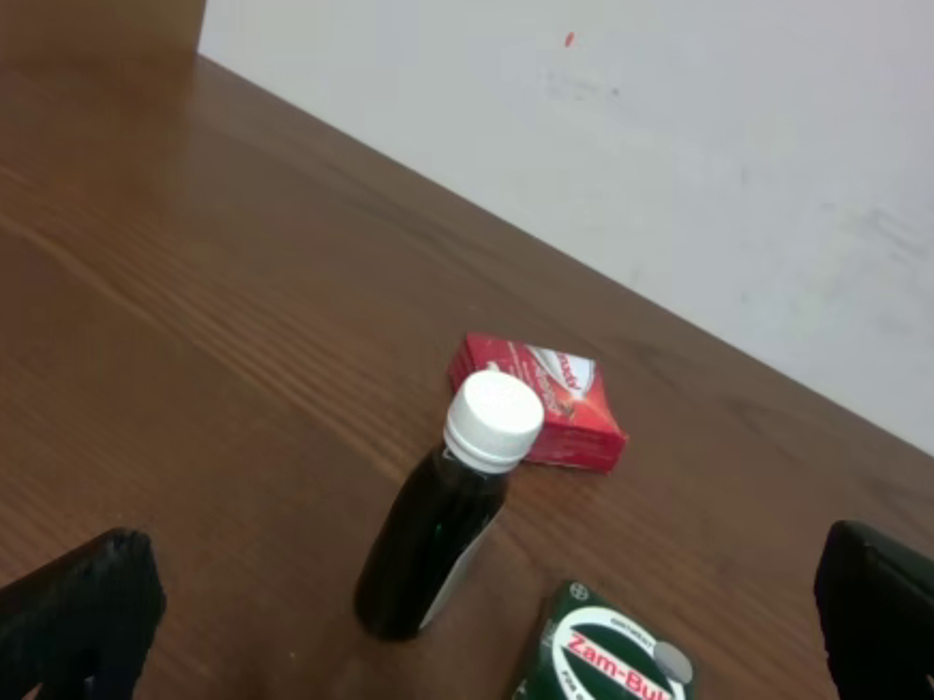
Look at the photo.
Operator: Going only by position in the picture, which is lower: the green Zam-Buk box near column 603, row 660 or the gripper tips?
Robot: In the picture, the green Zam-Buk box near column 603, row 660 appears lower than the gripper tips.
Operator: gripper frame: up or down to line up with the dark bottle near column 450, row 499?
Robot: In gripper coordinates, pointing straight at the dark bottle near column 450, row 499 requires the gripper to move down.
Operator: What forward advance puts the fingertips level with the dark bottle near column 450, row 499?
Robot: The along-axis distance from the fingertips to the dark bottle near column 450, row 499 works out to 10.8 cm.
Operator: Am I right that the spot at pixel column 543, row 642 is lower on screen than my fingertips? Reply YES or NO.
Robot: YES.
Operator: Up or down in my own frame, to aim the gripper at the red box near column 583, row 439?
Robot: For pointing at the red box near column 583, row 439, the required vertical shift in the end effector's frame is down.
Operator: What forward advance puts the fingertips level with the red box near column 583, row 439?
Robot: The along-axis distance from the fingertips to the red box near column 583, row 439 works out to 23.8 cm.
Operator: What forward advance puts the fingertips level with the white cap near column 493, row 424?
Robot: The along-axis distance from the fingertips to the white cap near column 493, row 424 works out to 10.9 cm.
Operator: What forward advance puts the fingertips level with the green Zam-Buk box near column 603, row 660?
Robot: The along-axis distance from the fingertips to the green Zam-Buk box near column 603, row 660 works out to 10.8 cm.
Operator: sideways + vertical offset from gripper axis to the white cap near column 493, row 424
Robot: To center the white cap near column 493, row 424 on the tool axis, the gripper moves 0.7 cm right and 5.3 cm down.
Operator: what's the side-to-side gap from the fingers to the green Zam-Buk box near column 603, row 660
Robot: Laterally, the green Zam-Buk box near column 603, row 660 lies away from the gripper tips by 5.0 cm right.
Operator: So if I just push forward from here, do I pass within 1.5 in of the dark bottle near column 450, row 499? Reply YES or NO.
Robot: NO.
